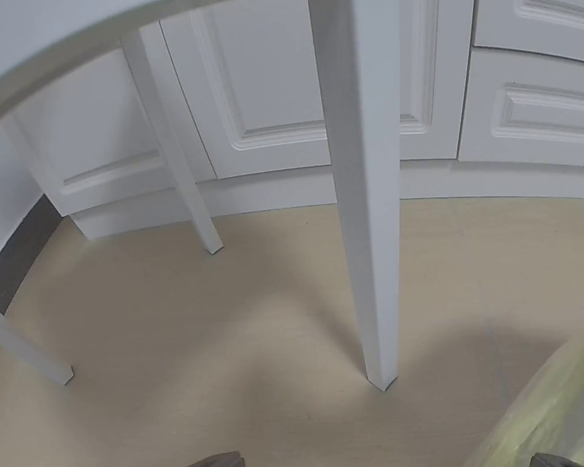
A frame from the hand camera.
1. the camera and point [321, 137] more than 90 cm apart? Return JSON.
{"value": false}
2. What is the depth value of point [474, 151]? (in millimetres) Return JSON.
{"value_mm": 451}
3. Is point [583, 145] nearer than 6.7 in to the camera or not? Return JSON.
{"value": false}
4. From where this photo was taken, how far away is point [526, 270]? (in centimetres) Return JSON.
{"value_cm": 36.9}
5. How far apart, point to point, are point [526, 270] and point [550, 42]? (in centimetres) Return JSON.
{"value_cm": 33.2}
